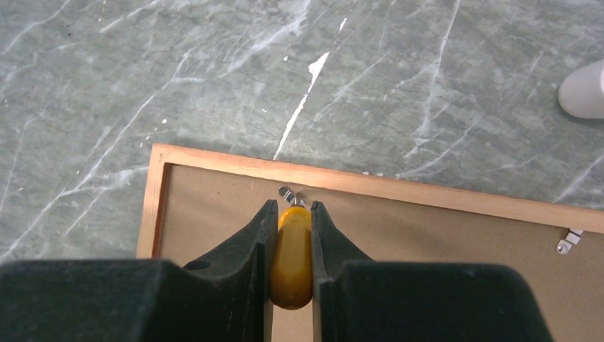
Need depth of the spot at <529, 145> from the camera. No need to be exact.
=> 9 inches.
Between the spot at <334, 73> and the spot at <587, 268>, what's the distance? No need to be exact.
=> 9 inches.
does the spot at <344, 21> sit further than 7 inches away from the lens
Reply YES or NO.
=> YES.
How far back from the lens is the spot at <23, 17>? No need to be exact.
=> 11 inches.
